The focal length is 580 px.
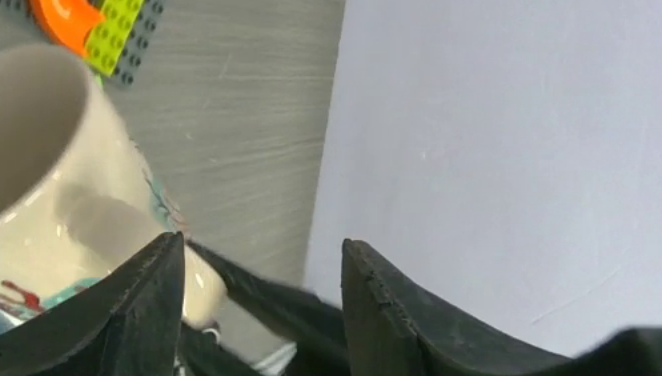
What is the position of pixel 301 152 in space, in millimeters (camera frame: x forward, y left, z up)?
(748, 40, 46)

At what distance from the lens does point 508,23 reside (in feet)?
2.276

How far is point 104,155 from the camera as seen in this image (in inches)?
7.22

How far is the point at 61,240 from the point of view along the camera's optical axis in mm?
173

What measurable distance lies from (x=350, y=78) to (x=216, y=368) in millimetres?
642

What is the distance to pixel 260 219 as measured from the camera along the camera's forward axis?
697 mm

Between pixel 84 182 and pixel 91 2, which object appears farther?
pixel 91 2

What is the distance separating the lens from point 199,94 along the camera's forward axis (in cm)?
54.1

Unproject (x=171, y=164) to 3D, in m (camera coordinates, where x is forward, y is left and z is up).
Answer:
(0.529, 0.151, 0.022)

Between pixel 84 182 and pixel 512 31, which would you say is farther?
pixel 512 31

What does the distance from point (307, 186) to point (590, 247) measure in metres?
0.349

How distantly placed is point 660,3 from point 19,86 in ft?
2.106

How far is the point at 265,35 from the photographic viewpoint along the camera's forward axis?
2.016 feet

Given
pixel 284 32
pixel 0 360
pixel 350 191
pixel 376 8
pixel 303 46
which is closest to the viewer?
pixel 0 360

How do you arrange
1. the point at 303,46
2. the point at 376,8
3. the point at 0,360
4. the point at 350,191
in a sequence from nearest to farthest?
the point at 0,360 < the point at 303,46 < the point at 376,8 < the point at 350,191

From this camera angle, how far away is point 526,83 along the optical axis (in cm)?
69.5

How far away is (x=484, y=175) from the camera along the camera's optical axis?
0.731 m

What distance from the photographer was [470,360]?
6.9 centimetres

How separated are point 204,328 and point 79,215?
57mm

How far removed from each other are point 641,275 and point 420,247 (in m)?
0.249

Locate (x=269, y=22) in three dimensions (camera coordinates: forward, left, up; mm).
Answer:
(613, 67, 179)

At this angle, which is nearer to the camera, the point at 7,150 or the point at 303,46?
the point at 7,150

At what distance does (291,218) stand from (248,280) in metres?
0.574
